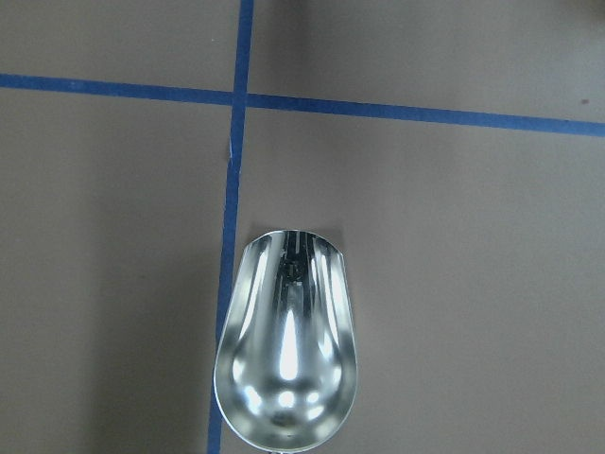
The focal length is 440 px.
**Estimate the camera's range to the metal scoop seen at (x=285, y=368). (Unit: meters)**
0.310 meters.

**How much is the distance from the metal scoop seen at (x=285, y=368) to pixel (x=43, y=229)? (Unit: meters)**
0.209 meters.

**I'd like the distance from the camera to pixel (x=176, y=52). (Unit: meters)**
0.324 meters.

